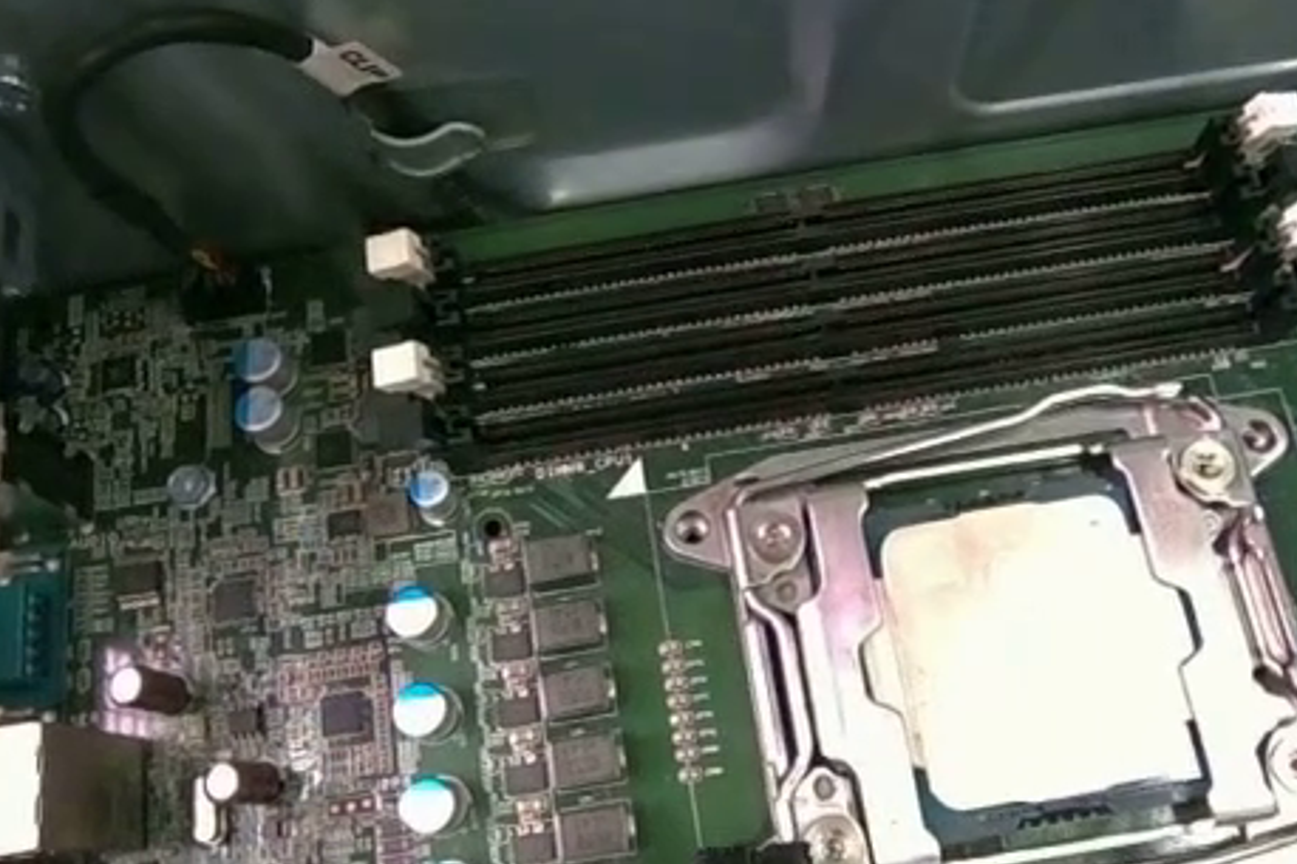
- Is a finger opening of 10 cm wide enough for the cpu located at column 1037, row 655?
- yep
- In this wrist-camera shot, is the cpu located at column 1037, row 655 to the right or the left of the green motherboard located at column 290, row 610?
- right
